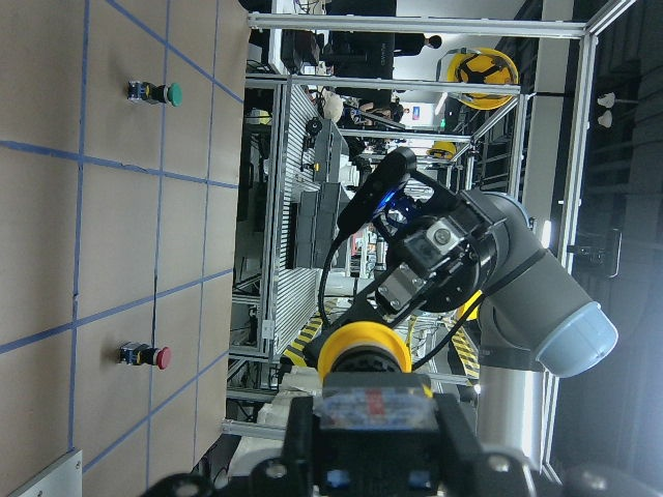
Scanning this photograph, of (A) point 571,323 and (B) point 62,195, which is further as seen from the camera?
(B) point 62,195

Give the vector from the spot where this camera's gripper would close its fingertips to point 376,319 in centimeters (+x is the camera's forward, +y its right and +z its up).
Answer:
(19.2, 1.8, 0.7)

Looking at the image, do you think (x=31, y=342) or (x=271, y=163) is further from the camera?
(x=271, y=163)

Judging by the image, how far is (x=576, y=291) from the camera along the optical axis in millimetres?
440

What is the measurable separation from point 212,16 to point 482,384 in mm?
982

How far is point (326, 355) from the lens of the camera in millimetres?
200

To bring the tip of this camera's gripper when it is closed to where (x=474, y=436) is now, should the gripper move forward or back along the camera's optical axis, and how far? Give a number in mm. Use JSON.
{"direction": "back", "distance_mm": 33}

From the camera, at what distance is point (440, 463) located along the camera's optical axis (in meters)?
0.140

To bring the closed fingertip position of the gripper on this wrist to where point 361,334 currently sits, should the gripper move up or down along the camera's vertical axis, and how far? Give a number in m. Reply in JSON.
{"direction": "up", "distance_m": 0.023}

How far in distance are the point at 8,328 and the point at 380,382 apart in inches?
22.95

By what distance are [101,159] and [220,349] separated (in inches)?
29.51

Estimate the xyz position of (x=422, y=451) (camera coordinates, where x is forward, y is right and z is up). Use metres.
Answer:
(0.134, 0.024, -0.056)

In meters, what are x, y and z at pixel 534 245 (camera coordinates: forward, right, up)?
(0.444, 0.184, 0.004)

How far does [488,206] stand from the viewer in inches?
15.03

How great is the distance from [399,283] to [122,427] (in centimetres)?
73.3

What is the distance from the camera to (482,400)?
560 mm

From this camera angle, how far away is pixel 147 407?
94.5 cm

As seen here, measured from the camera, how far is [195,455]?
4.024 feet

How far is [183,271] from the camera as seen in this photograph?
41.80 inches

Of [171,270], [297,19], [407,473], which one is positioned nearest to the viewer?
[407,473]

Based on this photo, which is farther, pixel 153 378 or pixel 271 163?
pixel 271 163

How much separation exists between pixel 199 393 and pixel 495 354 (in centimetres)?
88.9

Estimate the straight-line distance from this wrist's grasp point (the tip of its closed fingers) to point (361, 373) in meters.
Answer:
0.016

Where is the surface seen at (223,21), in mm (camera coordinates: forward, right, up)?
(1153, -267, 551)

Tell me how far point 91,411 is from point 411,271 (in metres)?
0.657

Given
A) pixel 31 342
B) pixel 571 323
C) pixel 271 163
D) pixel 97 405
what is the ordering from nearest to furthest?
1. pixel 571 323
2. pixel 31 342
3. pixel 97 405
4. pixel 271 163

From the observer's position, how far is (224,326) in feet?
4.468
